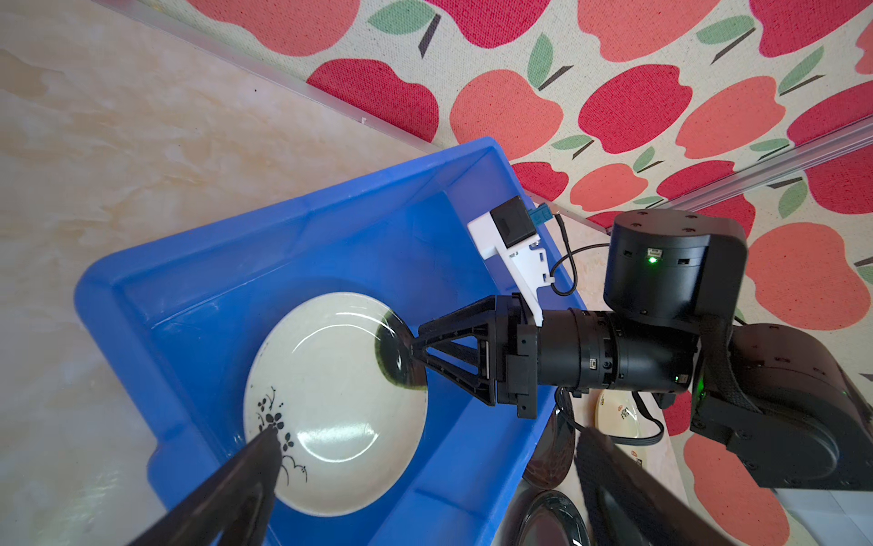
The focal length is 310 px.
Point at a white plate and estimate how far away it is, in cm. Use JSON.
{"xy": [343, 408], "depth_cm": 25.0}
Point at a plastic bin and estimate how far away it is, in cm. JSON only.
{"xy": [171, 279], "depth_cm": 15.8}
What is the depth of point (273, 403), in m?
0.218
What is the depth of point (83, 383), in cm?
17.8
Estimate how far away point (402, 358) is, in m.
0.290
